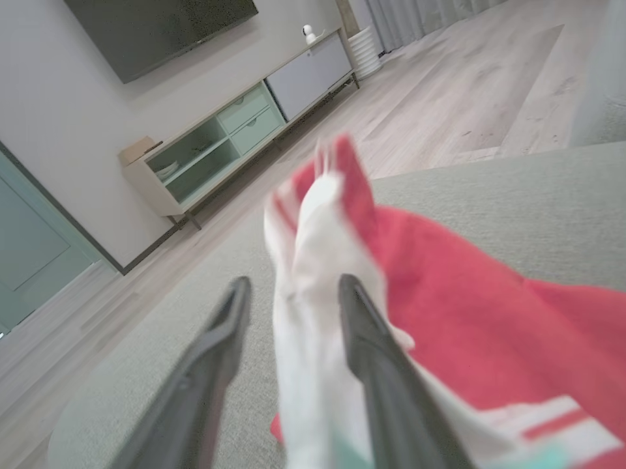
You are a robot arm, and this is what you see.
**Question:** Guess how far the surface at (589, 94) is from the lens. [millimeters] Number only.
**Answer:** 436

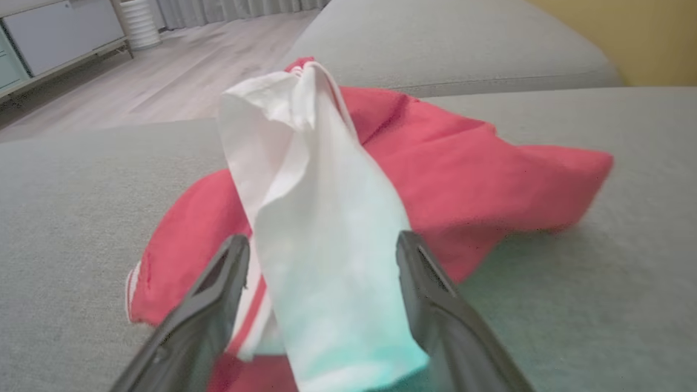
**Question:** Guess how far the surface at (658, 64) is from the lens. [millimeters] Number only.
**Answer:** 505

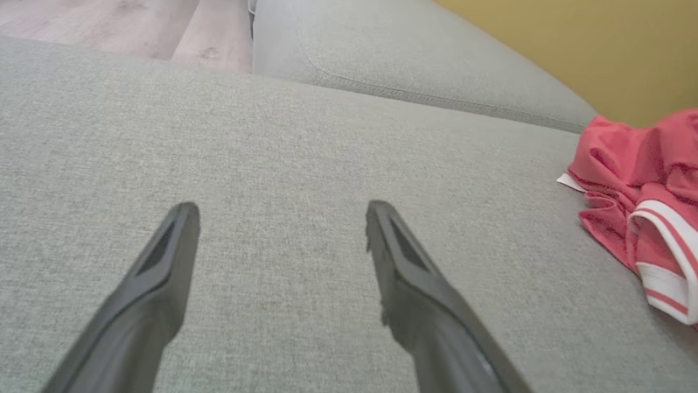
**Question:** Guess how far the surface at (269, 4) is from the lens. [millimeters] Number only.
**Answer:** 1094

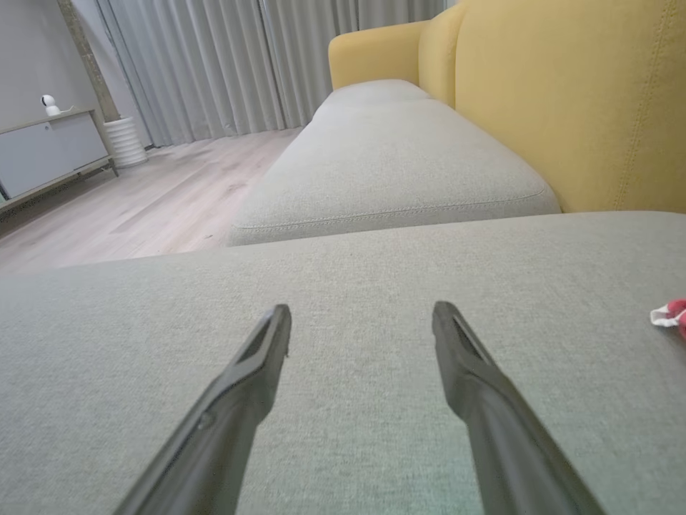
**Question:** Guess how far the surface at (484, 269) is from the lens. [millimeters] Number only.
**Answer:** 282

